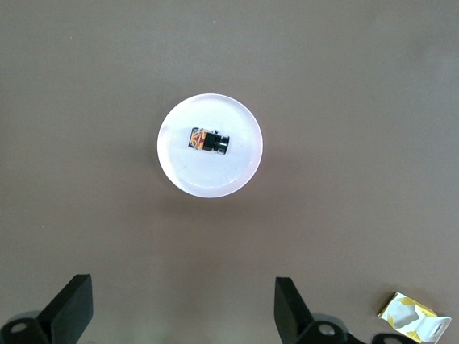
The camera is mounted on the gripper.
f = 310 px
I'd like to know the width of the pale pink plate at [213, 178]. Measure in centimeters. ~18.8 cm
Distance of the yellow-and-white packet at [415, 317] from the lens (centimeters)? ~62.7 cm
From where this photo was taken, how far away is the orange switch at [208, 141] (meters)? ~0.533 m
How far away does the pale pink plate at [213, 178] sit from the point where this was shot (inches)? ~22.8 in
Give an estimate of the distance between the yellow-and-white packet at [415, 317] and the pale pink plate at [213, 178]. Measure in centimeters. ~50.1 cm
